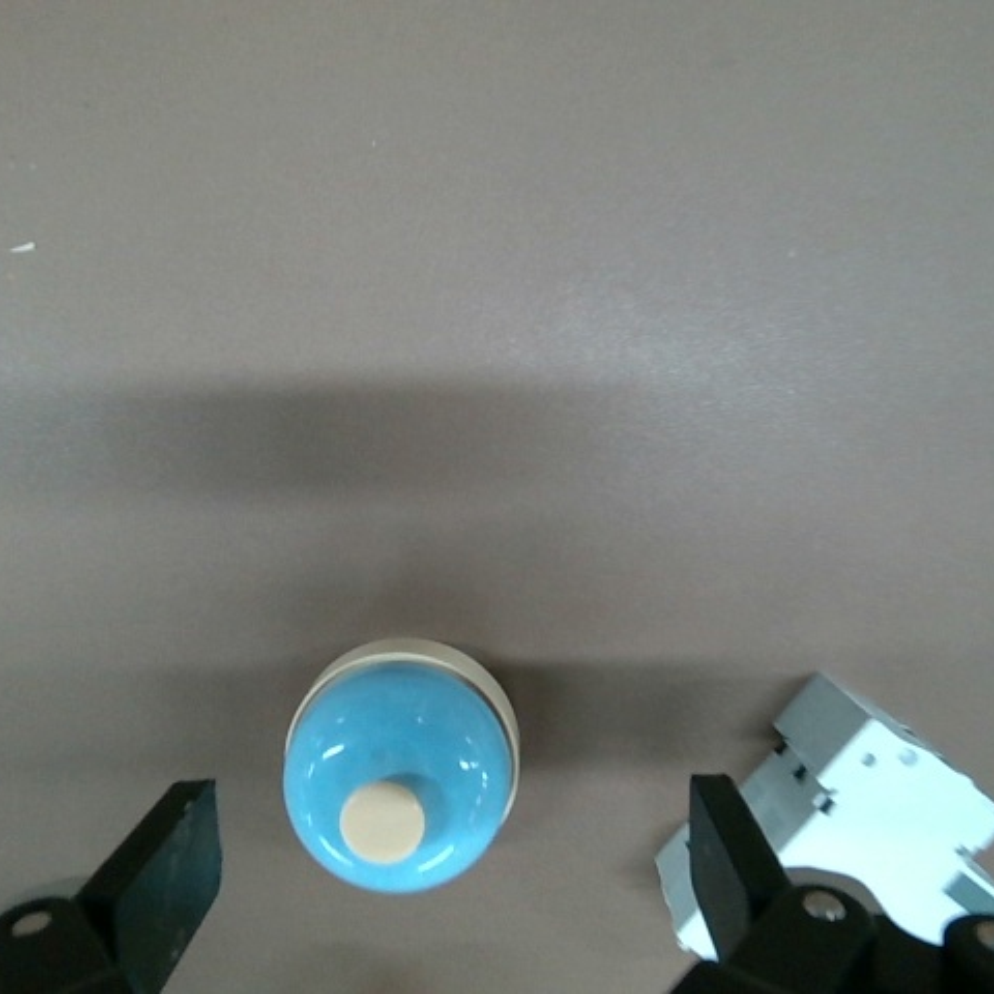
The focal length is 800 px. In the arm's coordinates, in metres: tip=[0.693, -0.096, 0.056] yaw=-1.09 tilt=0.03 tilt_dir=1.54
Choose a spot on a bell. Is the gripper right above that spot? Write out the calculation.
Bell: at (402, 763)
Going straight down, the gripper lands at: (463, 731)
Error right in the image ≈ -0.014 m
Error up in the image ≈ -0.005 m
Image right, in the arm's axes = (cos(yaw), sin(yaw)) = (cos(-1.09), sin(-1.09)) = (0.462, -0.887)
Image up, in the arm's axes = (-sin(yaw), cos(yaw)) = (0.887, 0.462)
Move = error right · image right + error up · image up = -0.014 · (0.462, -0.887) + (-0.005) · (0.887, 0.462) = (-0.011, 0.010) m
New position = tip + move = (0.693, -0.096) + (-0.011, 0.010) = (0.682, -0.086) m
Distance to move = √((-0.011)² + 0.010²) = 0.015 m
Lined up (within 0.02 m)? 0.015 < 0.02, so yes
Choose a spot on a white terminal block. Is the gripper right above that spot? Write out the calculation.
White terminal block: at (854, 819)
Going straight down, the gripper lands at: (463, 731)
Error right in the image ≈ 0.094 m
Error up in the image ≈ -0.021 m
Image right, in the arm's axes = (cos(yaw), sin(yaw)) = (cos(-1.09), sin(-1.09)) = (0.462, -0.887)
Image up, in the arm's axes = (-sin(yaw), cos(yaw)) = (0.887, 0.462)
Move = error right · image right + error up · image up = 0.094 · (0.462, -0.887) + (-0.021) · (0.887, 0.462) = (0.025, -0.093) m
New position = tip + move = (0.693, -0.096) + (0.025, -0.093) = (0.718, -0.189) m
Distance to move = √(0.025² + (-0.093)²) = 0.096 m
Lined up (within 0.02 m)? 0.096 ≥ 0.02, so no
